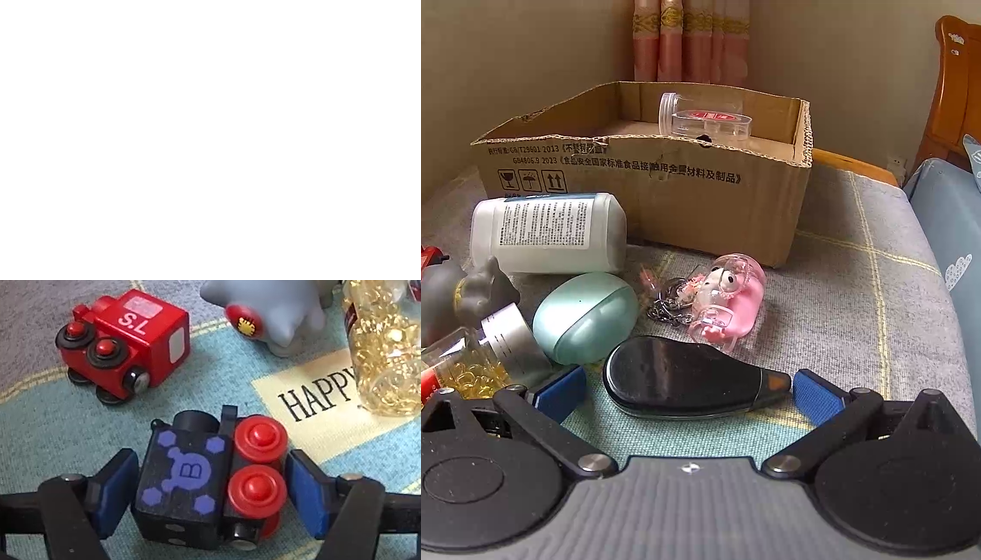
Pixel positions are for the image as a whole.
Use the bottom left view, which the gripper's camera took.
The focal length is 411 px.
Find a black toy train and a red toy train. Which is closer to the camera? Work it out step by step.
Black toy train: at (201, 486), depth ≈ 12.1 cm
Red toy train: at (125, 343), depth ≈ 17.6 cm
Comparison: 12.1 < 17.6
Closer to the camera: black toy train
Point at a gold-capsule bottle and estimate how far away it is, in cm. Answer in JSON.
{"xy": [399, 343], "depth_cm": 16.5}
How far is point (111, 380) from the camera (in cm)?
17.6
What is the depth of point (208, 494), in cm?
11.9
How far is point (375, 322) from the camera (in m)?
0.175
